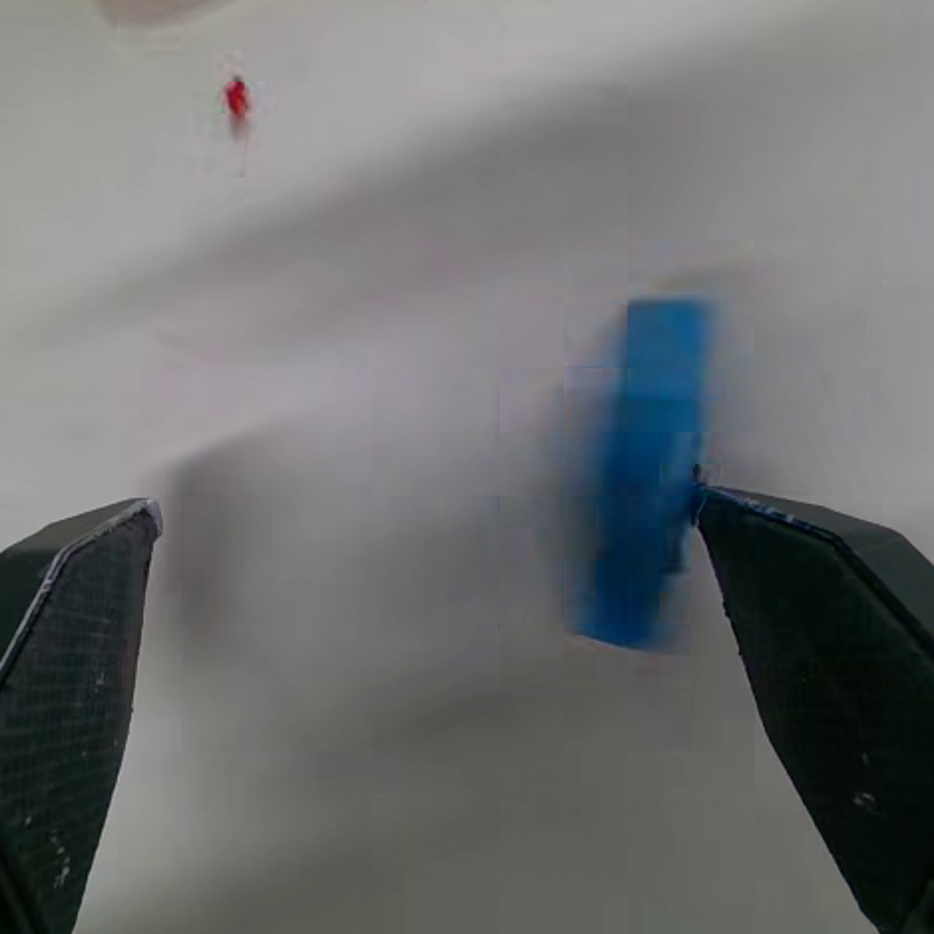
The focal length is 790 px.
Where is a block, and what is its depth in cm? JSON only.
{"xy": [644, 474], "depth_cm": 10.5}
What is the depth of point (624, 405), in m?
0.11
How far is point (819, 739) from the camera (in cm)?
7.5
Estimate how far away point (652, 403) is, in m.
0.11
